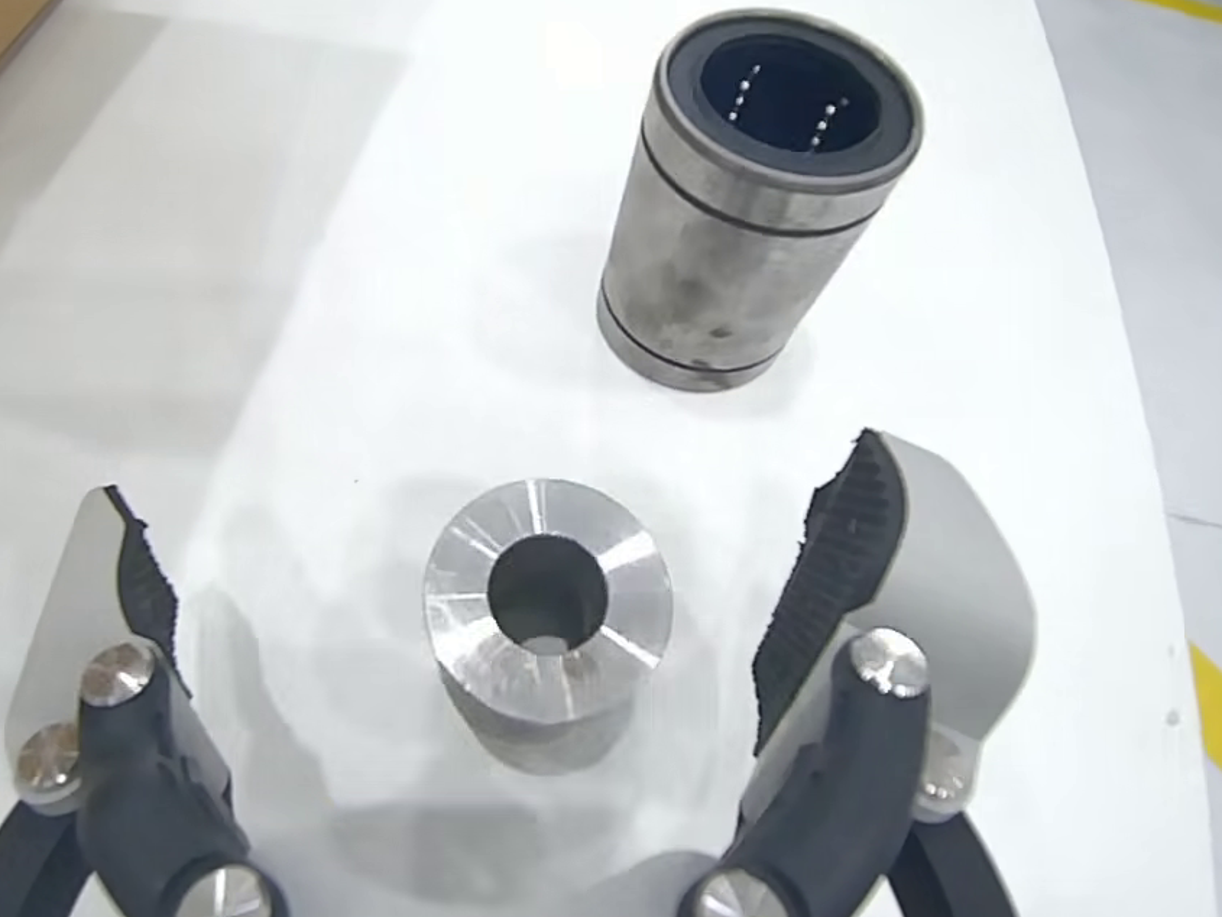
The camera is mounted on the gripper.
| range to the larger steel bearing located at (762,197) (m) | 0.120 |
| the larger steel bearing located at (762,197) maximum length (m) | 0.084 |
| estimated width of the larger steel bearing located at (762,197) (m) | 0.048 |
